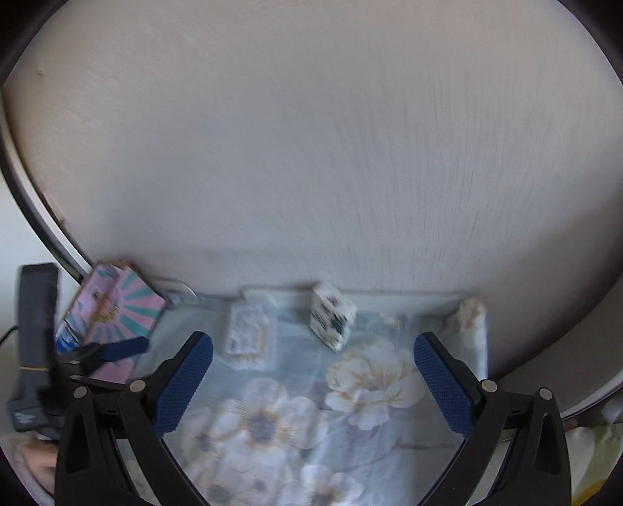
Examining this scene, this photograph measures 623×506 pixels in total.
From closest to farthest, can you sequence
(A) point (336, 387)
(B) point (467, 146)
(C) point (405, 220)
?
(B) point (467, 146) < (C) point (405, 220) < (A) point (336, 387)

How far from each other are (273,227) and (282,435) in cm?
21.3

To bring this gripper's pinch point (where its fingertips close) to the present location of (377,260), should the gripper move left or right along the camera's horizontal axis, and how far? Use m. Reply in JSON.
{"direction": "right", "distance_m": 0.055}

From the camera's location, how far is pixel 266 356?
26.4cm

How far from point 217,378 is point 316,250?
8.27 inches

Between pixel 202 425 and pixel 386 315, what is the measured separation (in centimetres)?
26.3

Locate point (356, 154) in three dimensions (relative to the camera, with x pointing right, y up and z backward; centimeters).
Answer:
(2.7, 6.2, -13.0)

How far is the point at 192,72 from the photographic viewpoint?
9.6 cm

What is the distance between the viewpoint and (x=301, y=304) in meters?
0.270

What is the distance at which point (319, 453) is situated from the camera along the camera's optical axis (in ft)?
0.602

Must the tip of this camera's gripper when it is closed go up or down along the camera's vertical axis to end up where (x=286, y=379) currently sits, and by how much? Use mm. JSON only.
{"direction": "down", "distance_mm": 100}

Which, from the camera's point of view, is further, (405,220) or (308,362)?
(308,362)

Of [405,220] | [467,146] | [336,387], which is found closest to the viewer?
[467,146]

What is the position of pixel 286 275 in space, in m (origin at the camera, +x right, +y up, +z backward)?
(-0.024, -0.015, -0.235)

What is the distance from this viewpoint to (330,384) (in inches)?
9.29

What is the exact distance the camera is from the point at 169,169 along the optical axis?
155 millimetres

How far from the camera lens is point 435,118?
101 millimetres

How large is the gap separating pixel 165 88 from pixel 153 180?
8.5 cm

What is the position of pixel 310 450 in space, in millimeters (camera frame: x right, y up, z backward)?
(-1, -194, -187)

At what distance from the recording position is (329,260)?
0.209m

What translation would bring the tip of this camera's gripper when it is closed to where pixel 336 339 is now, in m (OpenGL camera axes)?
(0.025, -0.047, -0.112)

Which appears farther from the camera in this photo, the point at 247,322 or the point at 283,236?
the point at 247,322

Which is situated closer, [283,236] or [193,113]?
[193,113]

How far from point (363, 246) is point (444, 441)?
0.215 metres

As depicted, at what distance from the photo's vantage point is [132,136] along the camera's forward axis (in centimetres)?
13.2

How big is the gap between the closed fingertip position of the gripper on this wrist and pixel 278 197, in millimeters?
91

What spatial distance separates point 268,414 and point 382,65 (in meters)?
0.312
